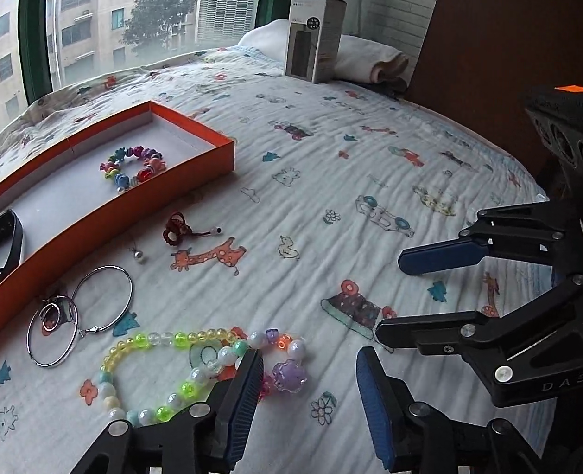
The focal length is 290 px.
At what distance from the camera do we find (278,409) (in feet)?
0.38

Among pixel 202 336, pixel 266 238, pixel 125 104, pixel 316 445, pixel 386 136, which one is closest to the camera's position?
pixel 316 445

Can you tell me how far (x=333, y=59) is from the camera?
0.48 metres

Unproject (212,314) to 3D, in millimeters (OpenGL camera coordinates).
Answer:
(-44, -42, -148)

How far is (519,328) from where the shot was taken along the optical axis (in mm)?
82

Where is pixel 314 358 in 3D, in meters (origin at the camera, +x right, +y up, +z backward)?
(0.012, -0.061, -0.135)

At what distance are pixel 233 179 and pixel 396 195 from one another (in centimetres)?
14.4

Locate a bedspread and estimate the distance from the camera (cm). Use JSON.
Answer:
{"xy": [355, 181], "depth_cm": 25.3}

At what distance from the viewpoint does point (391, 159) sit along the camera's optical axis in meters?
0.29

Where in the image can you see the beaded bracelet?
[180,367]

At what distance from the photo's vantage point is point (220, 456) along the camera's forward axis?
0.181 ft

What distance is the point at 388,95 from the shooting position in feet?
1.64

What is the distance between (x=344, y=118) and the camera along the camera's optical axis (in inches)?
14.23

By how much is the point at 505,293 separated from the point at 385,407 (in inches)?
6.96

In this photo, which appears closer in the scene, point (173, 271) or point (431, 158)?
point (173, 271)

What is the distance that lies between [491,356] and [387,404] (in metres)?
0.05

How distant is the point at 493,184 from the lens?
0.984 feet

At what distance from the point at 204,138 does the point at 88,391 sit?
230 mm

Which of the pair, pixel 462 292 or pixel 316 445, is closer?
pixel 316 445
